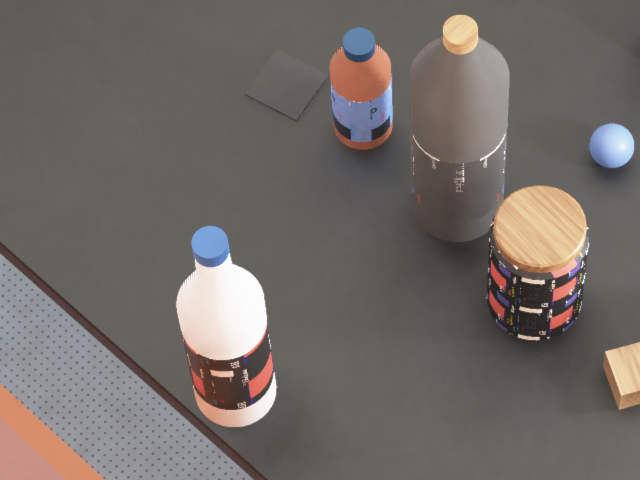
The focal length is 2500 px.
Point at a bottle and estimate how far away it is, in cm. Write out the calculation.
Pixel: (458, 132)
Opposite edges: (411, 128), (506, 128)
Span in the image = 506 - 411 = 95 px
Physical span ≈ 8.5 cm
Distance from the camera = focal length · physical span / span in the image = 2500 · 8.5 / 95 = 223.7 cm
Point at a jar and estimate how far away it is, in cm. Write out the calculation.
Pixel: (537, 262)
Opposite edges: (488, 260), (585, 264)
Span in the image = √((585 - 488)² + (264 - 260)²) = 97 px
Physical span ≈ 8.7 cm
Distance from the camera = focal length · physical span / span in the image = 2500 · 8.7 / 97 = 224.2 cm
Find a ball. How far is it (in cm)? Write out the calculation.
Pixel: (611, 145)
Opposite edges: (590, 146), (633, 146)
Span in the image = 633 - 590 = 43 px
Physical span ≈ 4.1 cm
Distance from the camera = focal length · physical span / span in the image = 2500 · 4.1 / 43 = 238.4 cm
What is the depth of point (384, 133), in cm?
242.2
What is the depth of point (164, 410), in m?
3.201
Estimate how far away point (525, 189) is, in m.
2.232
